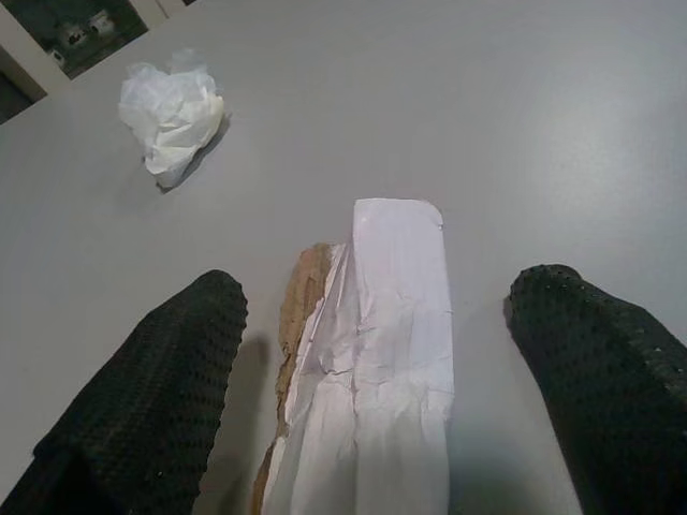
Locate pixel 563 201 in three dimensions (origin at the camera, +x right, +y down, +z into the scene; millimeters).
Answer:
(63, -17, 127)

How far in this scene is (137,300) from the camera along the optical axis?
0.548 feet

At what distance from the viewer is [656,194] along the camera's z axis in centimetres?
11.8

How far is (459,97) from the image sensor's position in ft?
0.58

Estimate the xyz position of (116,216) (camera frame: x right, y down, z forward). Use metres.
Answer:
(-0.117, -0.021, 0.216)

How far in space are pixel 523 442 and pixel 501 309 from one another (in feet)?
0.11

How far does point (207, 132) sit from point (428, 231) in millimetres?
145

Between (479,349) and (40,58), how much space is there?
1016mm

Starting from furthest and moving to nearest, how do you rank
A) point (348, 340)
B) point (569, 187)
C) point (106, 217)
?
point (106, 217)
point (569, 187)
point (348, 340)

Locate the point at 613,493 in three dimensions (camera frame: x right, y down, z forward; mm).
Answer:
(41, 37, 67)

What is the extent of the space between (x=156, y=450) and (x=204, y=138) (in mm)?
181

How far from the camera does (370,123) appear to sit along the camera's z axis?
18.8cm

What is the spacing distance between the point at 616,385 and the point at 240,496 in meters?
0.08

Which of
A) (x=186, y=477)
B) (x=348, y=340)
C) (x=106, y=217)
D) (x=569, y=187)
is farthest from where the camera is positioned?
(x=106, y=217)

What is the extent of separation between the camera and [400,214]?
117 mm

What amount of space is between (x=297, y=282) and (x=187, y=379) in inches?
2.04

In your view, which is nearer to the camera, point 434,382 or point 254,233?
point 434,382

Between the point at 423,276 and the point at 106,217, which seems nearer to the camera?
the point at 423,276

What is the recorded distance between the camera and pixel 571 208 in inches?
4.91

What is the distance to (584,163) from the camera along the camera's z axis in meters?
0.13

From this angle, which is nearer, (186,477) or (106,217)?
(186,477)

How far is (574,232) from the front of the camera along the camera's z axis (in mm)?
120

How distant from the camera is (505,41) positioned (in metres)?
0.19
